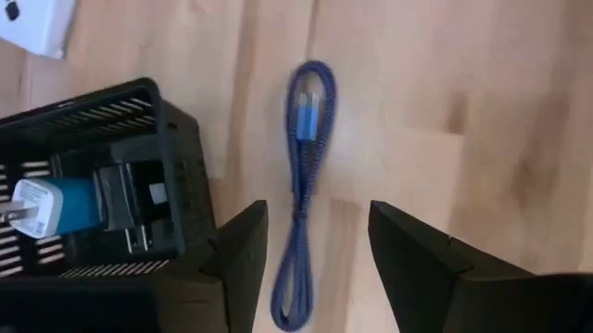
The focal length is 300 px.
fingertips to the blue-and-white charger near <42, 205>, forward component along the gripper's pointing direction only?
6.4 centimeters
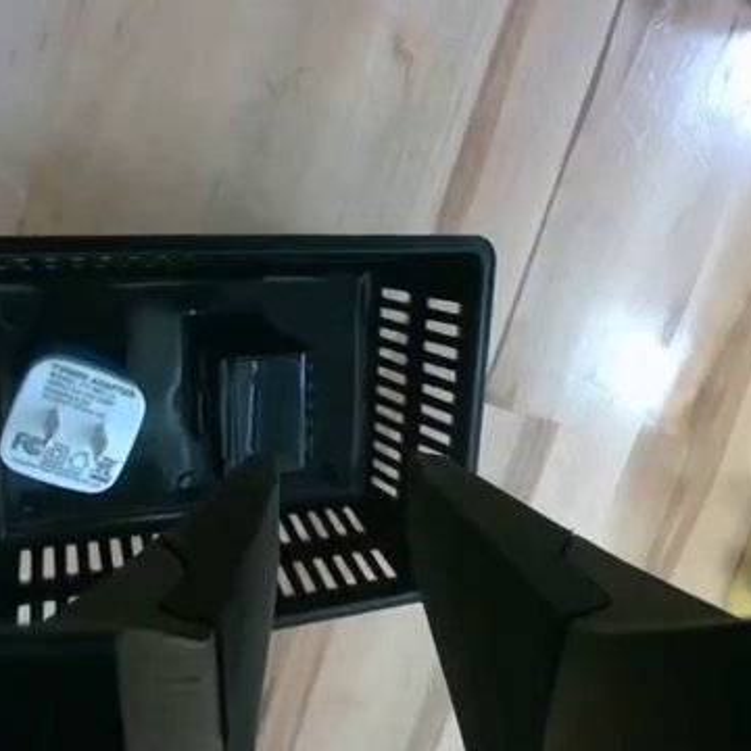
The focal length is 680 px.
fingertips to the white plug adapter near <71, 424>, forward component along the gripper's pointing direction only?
6.8 centimeters
